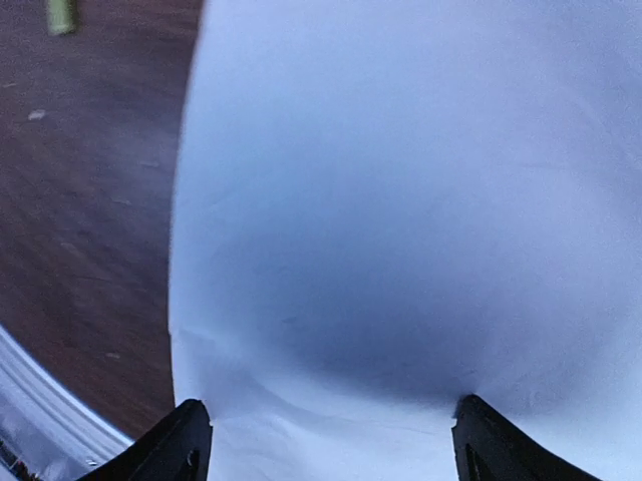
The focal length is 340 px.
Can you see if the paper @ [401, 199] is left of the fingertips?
No.
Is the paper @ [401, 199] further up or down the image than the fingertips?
Up.
